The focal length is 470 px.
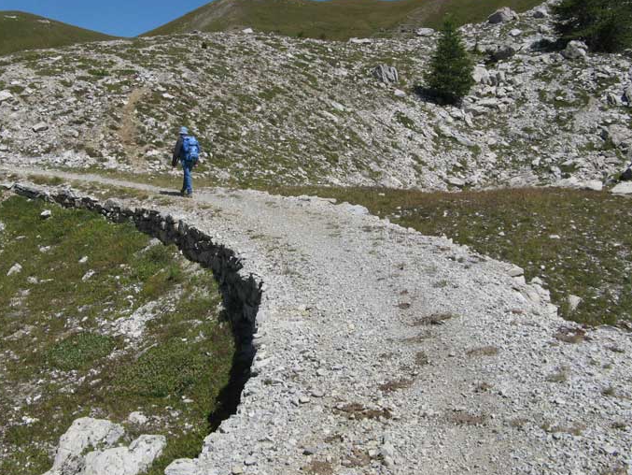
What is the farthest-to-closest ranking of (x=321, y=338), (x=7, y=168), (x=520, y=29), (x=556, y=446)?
1. (x=520, y=29)
2. (x=7, y=168)
3. (x=321, y=338)
4. (x=556, y=446)

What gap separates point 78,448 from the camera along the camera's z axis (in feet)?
34.2

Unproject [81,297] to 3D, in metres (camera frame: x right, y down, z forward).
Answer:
(-9.25, 2.37, 18.51)

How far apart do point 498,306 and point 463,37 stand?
67.2m

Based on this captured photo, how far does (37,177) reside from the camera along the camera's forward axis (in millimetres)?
27361

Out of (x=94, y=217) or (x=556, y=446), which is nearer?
(x=556, y=446)

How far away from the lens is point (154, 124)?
35566mm

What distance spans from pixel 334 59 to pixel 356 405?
5400 cm

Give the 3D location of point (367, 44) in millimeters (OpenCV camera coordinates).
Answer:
(7276, -27332, 66038)

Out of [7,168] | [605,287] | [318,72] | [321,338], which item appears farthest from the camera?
[318,72]

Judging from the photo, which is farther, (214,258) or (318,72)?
(318,72)

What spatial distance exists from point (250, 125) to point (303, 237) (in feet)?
77.7

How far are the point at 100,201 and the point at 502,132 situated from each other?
134 feet

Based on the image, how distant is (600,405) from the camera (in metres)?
8.74

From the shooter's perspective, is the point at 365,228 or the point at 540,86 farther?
the point at 540,86

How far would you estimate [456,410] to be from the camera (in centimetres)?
894

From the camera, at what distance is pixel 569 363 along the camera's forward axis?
10.1m

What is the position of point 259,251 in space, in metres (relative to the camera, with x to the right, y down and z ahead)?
(-2.08, 0.49, 17.11)

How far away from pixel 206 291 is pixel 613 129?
45.9 meters

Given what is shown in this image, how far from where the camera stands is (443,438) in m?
8.28

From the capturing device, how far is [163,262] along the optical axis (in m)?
19.7

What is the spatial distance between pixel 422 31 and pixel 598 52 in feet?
94.5

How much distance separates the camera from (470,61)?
175 ft
